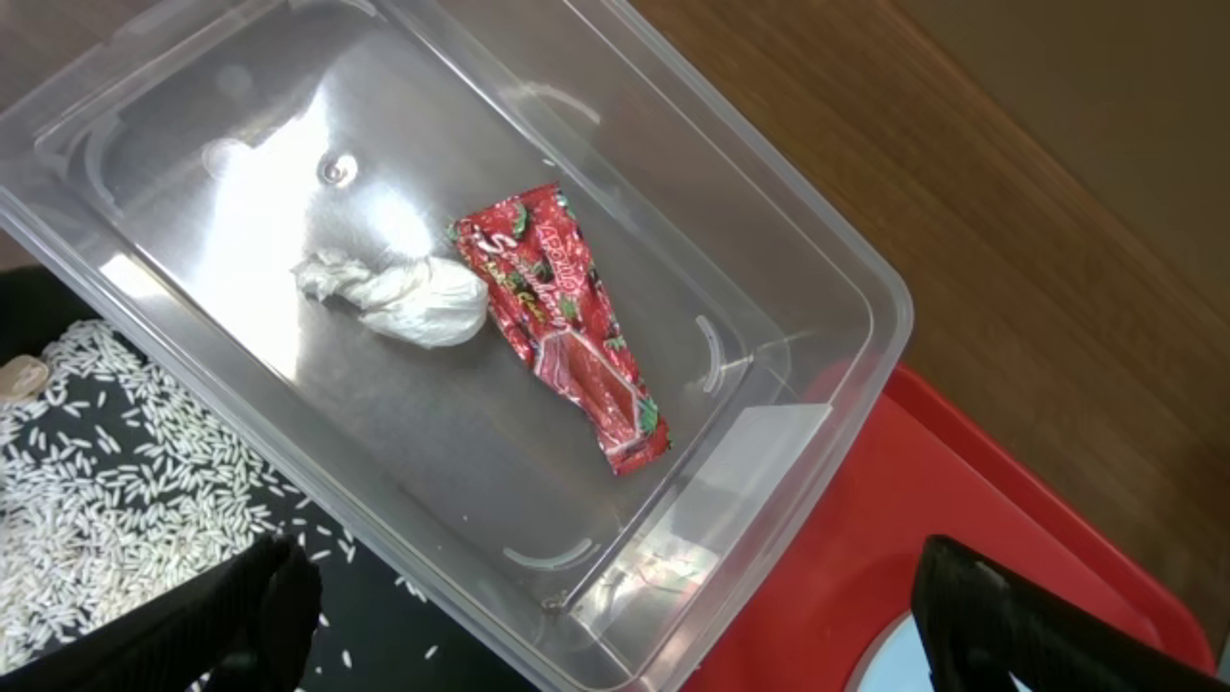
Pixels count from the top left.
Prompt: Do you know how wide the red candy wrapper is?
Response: 45 mm

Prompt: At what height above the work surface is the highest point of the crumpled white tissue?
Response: 42 mm

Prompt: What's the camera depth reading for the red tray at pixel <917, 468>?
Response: 336 mm

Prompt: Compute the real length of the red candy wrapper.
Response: 137 mm

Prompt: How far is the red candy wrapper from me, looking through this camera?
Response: 284 mm

